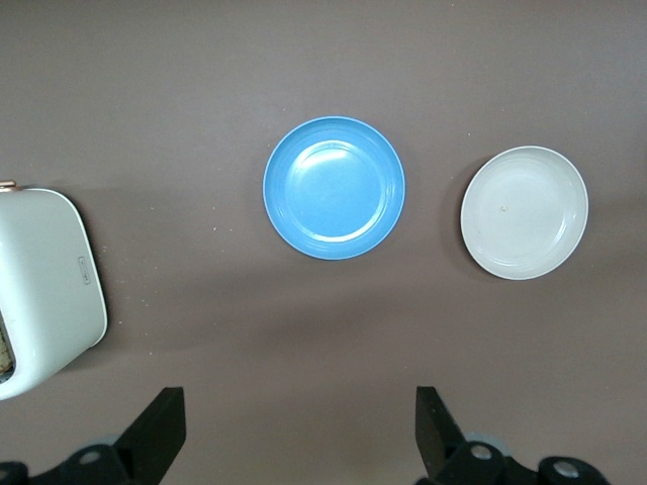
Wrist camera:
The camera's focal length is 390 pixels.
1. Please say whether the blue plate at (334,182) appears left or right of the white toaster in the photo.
right
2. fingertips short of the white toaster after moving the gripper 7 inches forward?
yes
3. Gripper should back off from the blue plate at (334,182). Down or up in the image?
down
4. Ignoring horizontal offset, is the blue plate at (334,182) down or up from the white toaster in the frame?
up
